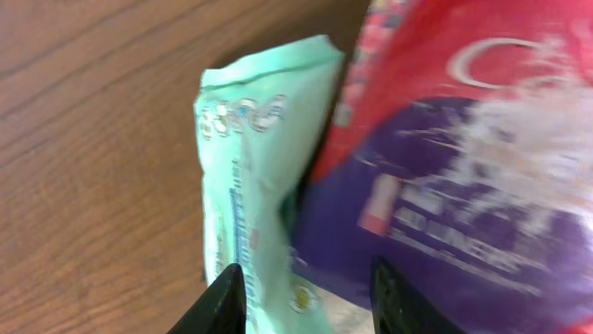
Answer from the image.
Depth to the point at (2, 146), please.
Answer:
Depth: 217 mm.
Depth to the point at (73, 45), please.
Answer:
Depth: 197 mm.
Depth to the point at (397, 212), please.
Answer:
Depth: 98 mm.
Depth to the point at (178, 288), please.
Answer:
Depth: 181 mm.
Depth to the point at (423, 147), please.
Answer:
Depth: 96 mm.
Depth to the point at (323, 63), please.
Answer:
Depth: 139 mm.
